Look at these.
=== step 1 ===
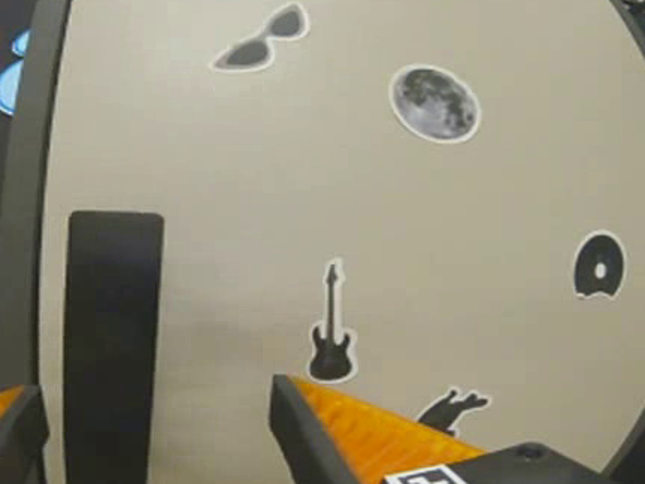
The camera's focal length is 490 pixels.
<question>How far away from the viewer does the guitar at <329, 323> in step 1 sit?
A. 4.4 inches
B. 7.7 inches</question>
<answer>B</answer>
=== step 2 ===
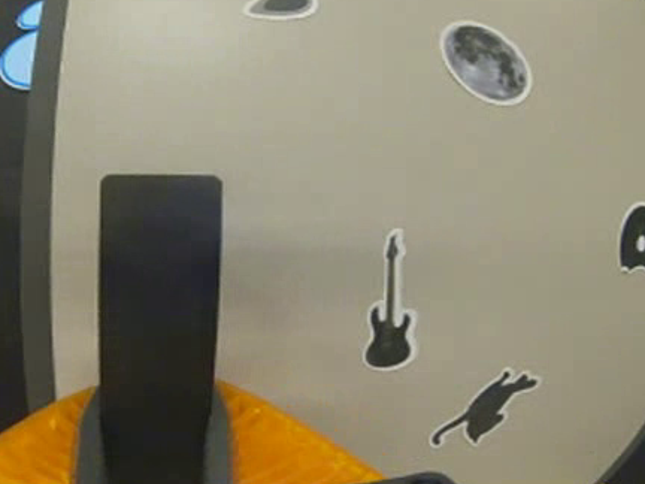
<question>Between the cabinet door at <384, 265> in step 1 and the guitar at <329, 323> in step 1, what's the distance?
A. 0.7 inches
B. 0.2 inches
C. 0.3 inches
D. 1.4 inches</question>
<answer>D</answer>
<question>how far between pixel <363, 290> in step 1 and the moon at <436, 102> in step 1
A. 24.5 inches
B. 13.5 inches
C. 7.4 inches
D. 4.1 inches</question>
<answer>D</answer>
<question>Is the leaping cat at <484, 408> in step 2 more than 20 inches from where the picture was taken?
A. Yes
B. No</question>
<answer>B</answer>
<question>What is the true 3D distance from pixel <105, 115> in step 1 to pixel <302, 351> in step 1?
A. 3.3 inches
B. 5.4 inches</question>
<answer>B</answer>
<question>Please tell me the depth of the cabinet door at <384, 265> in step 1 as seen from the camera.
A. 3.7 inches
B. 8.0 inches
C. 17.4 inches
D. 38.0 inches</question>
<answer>B</answer>
